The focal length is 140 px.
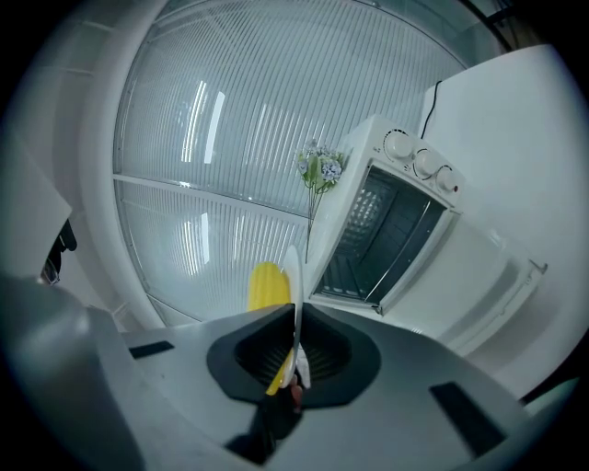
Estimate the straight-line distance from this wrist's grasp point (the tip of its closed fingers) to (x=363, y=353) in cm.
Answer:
7.2

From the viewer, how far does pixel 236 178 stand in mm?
494

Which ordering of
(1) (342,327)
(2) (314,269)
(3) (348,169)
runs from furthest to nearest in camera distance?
(2) (314,269)
(3) (348,169)
(1) (342,327)

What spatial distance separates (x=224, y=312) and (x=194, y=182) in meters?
0.880

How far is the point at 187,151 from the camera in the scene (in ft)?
1.471

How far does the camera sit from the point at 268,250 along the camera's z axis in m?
0.617

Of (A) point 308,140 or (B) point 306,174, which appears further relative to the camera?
(A) point 308,140

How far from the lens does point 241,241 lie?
23.91 inches

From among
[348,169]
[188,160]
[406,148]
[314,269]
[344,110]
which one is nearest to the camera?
[406,148]

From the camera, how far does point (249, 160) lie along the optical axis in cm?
46.4

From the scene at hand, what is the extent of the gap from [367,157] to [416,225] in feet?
0.641

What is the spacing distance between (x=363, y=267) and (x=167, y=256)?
1.118m

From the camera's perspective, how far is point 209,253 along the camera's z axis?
2.150ft

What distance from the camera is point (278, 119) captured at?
1.298 feet

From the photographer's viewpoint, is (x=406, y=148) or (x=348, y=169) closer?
(x=406, y=148)

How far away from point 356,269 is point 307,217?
10.66 inches

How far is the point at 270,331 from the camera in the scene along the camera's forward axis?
71 mm

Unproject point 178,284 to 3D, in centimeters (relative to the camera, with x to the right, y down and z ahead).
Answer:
(-87.3, 36.2, 81.7)

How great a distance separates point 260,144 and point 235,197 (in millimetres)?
226

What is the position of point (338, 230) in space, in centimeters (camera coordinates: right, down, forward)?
(7.9, -1.0, 25.1)

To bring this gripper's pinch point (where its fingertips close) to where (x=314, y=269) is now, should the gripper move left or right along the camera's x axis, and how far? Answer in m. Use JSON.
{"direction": "right", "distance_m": 0.048}

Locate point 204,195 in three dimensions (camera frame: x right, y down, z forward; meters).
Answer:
(-0.389, -0.174, 0.520)

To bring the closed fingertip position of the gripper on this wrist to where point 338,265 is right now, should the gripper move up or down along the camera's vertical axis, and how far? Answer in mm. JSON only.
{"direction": "down", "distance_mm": 54}

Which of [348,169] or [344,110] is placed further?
[344,110]

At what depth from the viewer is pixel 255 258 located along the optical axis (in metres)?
0.643

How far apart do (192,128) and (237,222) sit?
17.87 inches

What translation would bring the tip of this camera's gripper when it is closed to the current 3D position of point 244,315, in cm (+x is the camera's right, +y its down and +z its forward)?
(-2.4, -0.5, -3.3)
